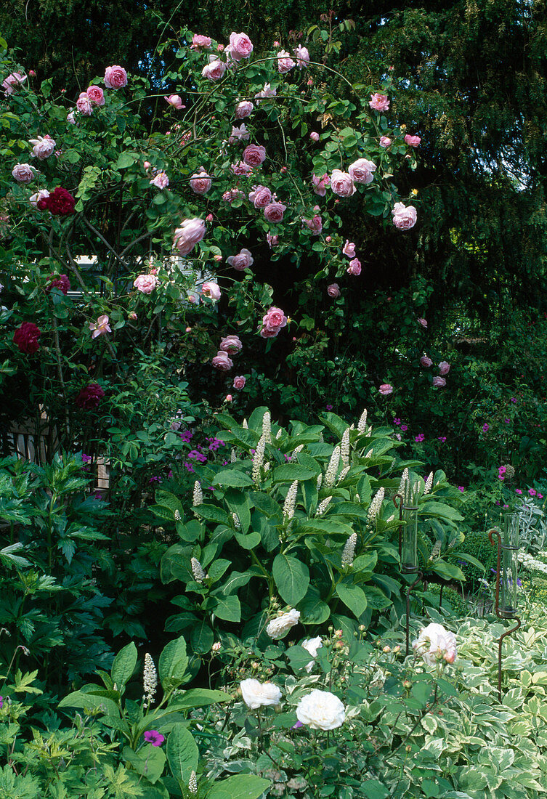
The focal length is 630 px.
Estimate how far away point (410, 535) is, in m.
1.987
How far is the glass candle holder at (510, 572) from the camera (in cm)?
195.5
